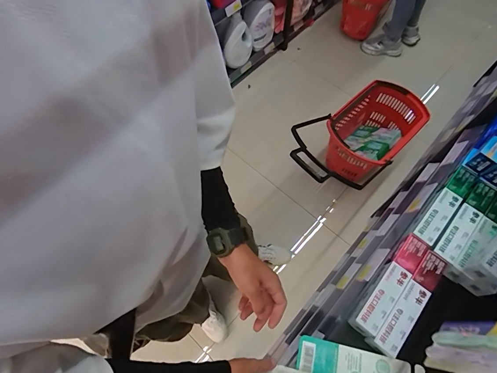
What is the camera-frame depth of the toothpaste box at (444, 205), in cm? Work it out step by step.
Edges: (469, 170), (422, 240)
True size across the line of sight ≈ 19.0 cm
Size in pixels = sqrt((469 - 422)^2 + (240 - 170)^2) = 84 px
Focal length ≈ 300 px
Distance from the camera = focal length * true size / size in pixels = 300 * 19.0 / 84 = 67.9 cm
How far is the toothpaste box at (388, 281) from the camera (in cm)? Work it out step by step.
Edges: (420, 239), (361, 333)
True size across the line of sight ≈ 22.9 cm
Size in pixels = sqrt((420 - 361)^2 + (333 - 239)^2) = 111 px
Distance from the camera = focal length * true size / size in pixels = 300 * 22.9 / 111 = 61.9 cm
